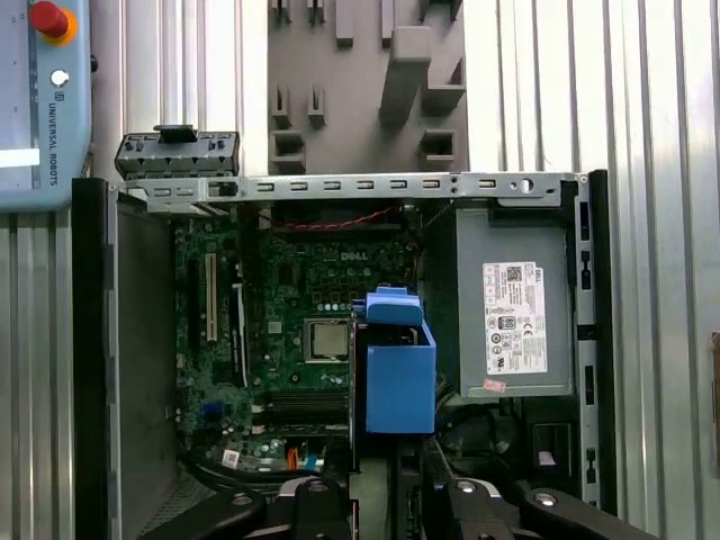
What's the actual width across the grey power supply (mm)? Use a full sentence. Edge to edge, the grey power supply spans 77 millimetres.
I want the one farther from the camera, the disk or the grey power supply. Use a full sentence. In terms of distance to the camera, between the disk and the grey power supply the larger belongs to the grey power supply.
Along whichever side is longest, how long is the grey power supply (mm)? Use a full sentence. In the real world, the longest dimension of the grey power supply is about 120 millimetres.
